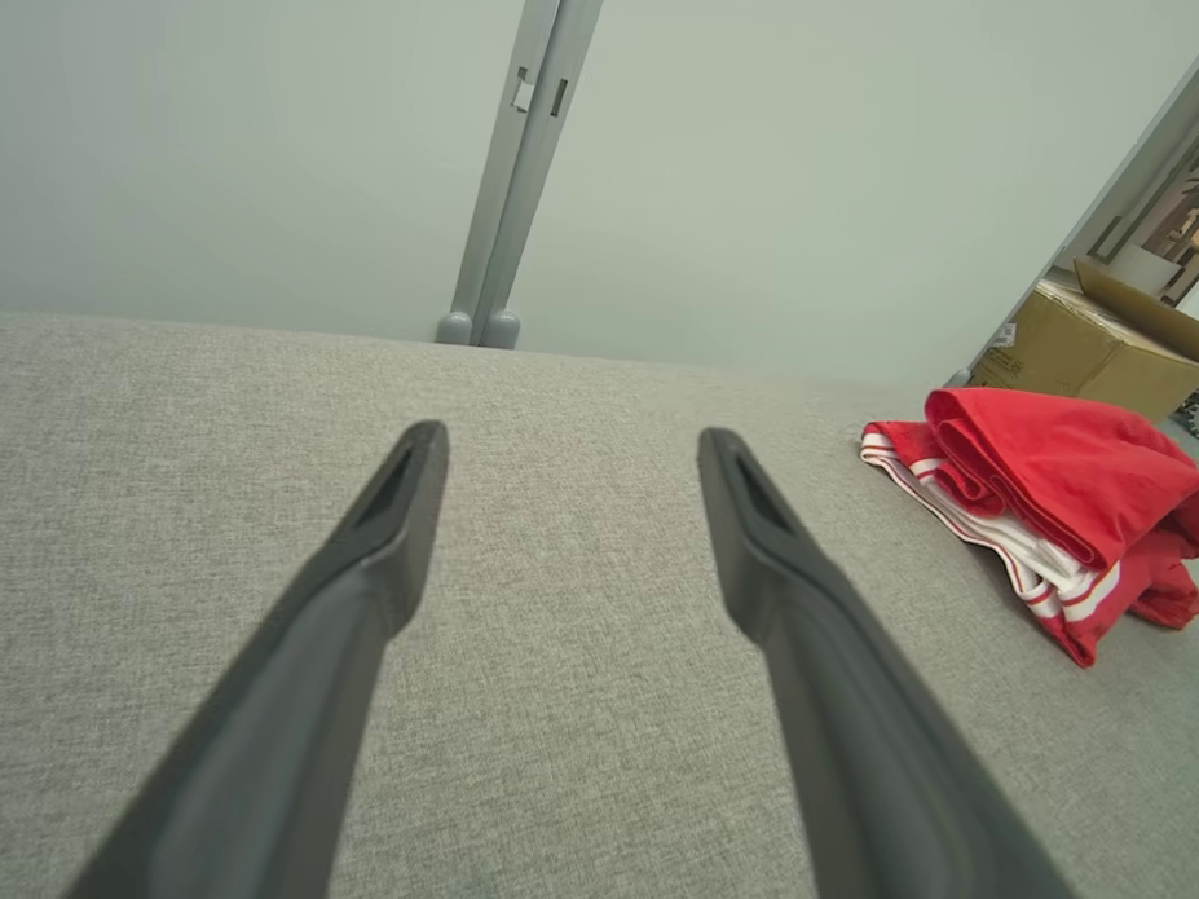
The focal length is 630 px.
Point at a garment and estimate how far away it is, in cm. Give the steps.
Location: (1054, 480)
Edges: (955, 390), (1193, 616)
Size in pixels = √((1193 - 955)² + (616 - 390)²) = 328 px
Physical size ≈ 20.4 cm
Depth = focal length · physical size / size in pixels = 630 · 20.4 / 328 = 39.2 cm
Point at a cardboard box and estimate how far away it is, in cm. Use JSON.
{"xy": [1096, 340], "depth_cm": 95.3}
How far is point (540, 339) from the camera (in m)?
0.752
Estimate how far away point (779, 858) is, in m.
0.190
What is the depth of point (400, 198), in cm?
58.7
